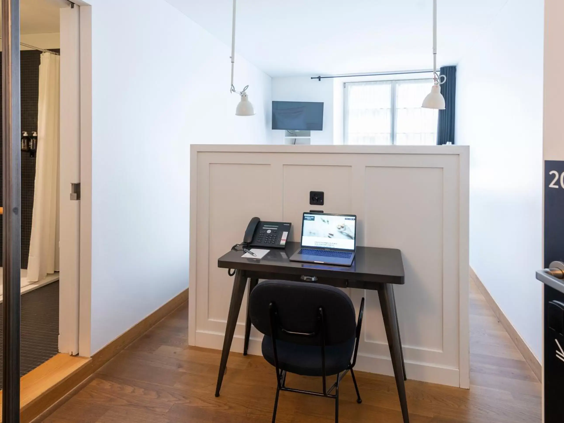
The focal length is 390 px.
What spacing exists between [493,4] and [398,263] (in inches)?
115

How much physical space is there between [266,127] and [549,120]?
5.93m

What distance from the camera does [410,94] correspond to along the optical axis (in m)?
6.82

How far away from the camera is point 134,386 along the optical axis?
7.46ft

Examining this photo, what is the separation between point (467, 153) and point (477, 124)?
2750 millimetres

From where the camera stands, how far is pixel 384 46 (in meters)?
4.98

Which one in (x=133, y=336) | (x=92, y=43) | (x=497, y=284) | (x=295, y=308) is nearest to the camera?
(x=295, y=308)

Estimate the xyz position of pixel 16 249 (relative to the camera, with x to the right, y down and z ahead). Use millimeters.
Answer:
(-1129, 160, 1650)

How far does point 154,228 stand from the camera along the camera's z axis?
325 centimetres

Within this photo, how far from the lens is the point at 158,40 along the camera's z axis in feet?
10.5

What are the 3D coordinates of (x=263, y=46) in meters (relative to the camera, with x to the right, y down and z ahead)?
(-0.23, -2.08, 4.95)

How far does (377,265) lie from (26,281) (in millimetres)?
3488

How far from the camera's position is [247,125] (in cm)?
587

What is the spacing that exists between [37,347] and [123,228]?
3.06 feet

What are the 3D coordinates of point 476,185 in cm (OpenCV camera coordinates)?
(227, -30, 461)

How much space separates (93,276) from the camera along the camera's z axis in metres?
2.47

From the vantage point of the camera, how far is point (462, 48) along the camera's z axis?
5167 mm

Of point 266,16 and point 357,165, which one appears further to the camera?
point 266,16

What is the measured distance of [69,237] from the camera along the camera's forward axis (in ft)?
7.94

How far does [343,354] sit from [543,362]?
2.89 feet

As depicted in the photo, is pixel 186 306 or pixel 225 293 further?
pixel 186 306

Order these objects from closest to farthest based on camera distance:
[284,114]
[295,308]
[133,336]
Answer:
1. [295,308]
2. [133,336]
3. [284,114]

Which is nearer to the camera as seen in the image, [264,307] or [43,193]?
[264,307]
